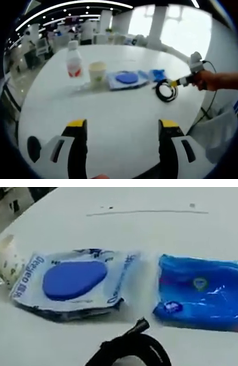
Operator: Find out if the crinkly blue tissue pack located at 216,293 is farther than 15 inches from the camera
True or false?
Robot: false
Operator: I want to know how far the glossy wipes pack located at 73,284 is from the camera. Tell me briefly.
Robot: Roughly 9.9 inches from the viewpoint.
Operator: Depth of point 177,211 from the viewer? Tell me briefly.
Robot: Looks like 14.6 inches.
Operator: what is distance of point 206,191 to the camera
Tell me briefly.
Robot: 17.5 inches, roughly.
